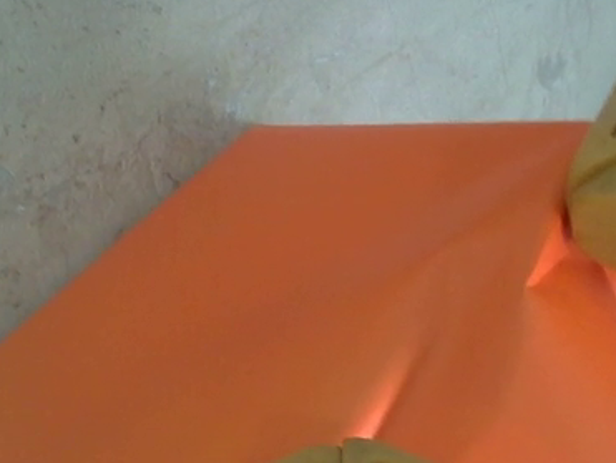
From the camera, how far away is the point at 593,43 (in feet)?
1.165

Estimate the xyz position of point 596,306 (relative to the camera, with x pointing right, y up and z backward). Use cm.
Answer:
(5.1, -1.3, -11.2)

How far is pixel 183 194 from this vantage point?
228 mm

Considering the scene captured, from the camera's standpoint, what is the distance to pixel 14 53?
8.04 inches

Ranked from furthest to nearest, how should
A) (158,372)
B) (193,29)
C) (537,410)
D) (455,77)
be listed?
(455,77) → (193,29) → (158,372) → (537,410)

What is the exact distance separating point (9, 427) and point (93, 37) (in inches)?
5.00

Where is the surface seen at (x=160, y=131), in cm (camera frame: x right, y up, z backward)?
(-5.2, 3.5, -23.1)

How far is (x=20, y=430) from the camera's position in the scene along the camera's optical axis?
0.147 meters

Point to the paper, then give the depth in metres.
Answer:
[224, 337], 0.139 metres

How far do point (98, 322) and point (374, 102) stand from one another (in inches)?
6.12

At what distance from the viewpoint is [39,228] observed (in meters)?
0.213

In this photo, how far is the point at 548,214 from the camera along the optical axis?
4.51 inches

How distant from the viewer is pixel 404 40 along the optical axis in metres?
0.285

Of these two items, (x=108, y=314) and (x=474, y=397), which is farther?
(x=108, y=314)

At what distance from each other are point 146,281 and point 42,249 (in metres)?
0.052

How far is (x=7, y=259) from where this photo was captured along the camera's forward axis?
0.686 feet

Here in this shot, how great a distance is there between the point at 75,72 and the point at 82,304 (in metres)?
0.077

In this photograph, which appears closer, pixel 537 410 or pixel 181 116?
pixel 537 410
